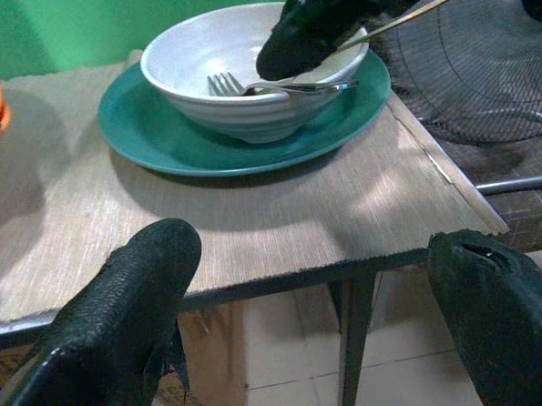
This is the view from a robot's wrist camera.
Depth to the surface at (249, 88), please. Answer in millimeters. 257 mm
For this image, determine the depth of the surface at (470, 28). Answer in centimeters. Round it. 45 cm
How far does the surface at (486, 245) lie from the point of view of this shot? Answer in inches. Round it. 3 in
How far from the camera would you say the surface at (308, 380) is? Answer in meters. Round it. 0.77 m
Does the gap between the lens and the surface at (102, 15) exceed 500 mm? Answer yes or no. no
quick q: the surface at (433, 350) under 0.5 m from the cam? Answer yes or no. no
